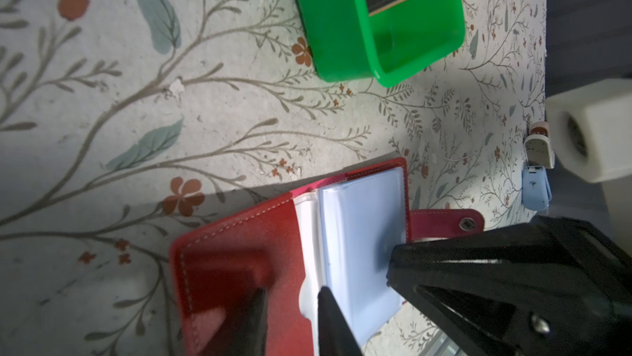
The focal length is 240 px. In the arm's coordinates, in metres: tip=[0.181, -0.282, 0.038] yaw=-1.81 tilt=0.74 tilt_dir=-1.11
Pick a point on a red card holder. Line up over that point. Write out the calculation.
Red card holder: pixel (242, 254)
Where the gripper would land: (266, 284)
Offset right in the image ≈ -0.011 m
Offset up in the image ≈ 0.016 m
Image right, in the arm's axes = (cos(yaw), sin(yaw)) = (cos(-1.81), sin(-1.81)) = (-0.237, -0.972)
Image up, in the arm's axes = (-sin(yaw), cos(yaw)) = (0.972, -0.237)
Move = offset right × image right + offset up × image up = -0.011 × (-0.237, -0.972) + 0.016 × (0.972, -0.237) = (0.018, 0.007) m
New position = tip + move = (0.181, -0.282) + (0.018, 0.007) = (0.199, -0.275) m
Length of the move = √(0.018² + 0.007²) = 0.019 m
Lined up already (within 0.02 m)? 0.019 < 0.02, so yes
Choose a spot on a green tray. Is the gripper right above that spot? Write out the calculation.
Green tray: pixel (351, 55)
Where the gripper would land: (266, 284)
Offset right in the image ≈ 0.026 m
Offset up in the image ≈ 0.094 m
Image right, in the arm's axes = (cos(yaw), sin(yaw)) = (cos(-1.81), sin(-1.81)) = (-0.237, -0.972)
Image up, in the arm's axes = (-sin(yaw), cos(yaw)) = (0.972, -0.237)
Move = offset right × image right + offset up × image up = 0.026 × (-0.237, -0.972) + 0.094 × (0.972, -0.237) = (0.085, -0.048) m
New position = tip + move = (0.181, -0.282) + (0.085, -0.048) = (0.266, -0.330) m
Length of the move = √(0.085² + (-0.048)²) = 0.098 m
Lined up (within 0.02 m)? 0.098 ≥ 0.02, so no
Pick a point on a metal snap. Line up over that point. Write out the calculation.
Metal snap: pixel (467, 224)
Where the gripper would land: (266, 284)
Offset right in the image ≈ 0.152 m
Offset up in the image ≈ 0.009 m
Image right, in the arm's axes = (cos(yaw), sin(yaw)) = (cos(-1.81), sin(-1.81)) = (-0.237, -0.972)
Image up, in the arm's axes = (-sin(yaw), cos(yaw)) = (0.972, -0.237)
Move = offset right × image right + offset up × image up = 0.152 × (-0.237, -0.972) + 0.009 × (0.972, -0.237) = (-0.027, -0.150) m
New position = tip + move = (0.181, -0.282) + (-0.027, -0.150) = (0.154, -0.432) m
Length of the move = √((-0.027)² + (-0.150)²) = 0.152 m
Lined up already (within 0.02 m)? 0.152 ≥ 0.02, so no
